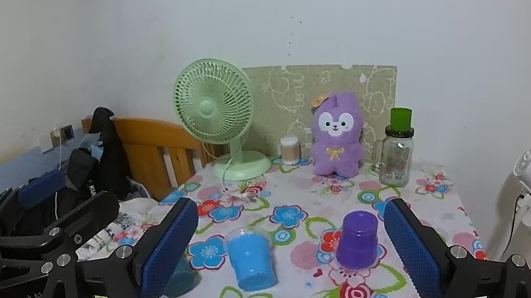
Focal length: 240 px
Which would leave more of the scene visible when the robot holds it up to its camera, the purple cup at [356, 252] or the fuzzy purple plush rabbit?
a. the fuzzy purple plush rabbit b. the purple cup

b

Suppose a sound pulse were emitted from the camera. Which would it hit sooner, the purple cup at [356, 252] or the fuzzy purple plush rabbit?
a. the fuzzy purple plush rabbit b. the purple cup

b

If a finger tracing straight across the picture must touch the fuzzy purple plush rabbit before the blue cup at [247, 245], does it start from the right or left?
a. right b. left

a

Seen from the camera, which direction should I sweep my arm to get from the fuzzy purple plush rabbit over to the blue cup at [247, 245]: right or left?
a. left b. right

a

Would the purple cup at [356, 252] take up less room on the table than the fuzzy purple plush rabbit?
a. no b. yes

b

With y measured upward from the image's bottom edge, is the y of the purple cup at [356, 252] less than the y of the fuzzy purple plush rabbit?
a. yes b. no

a

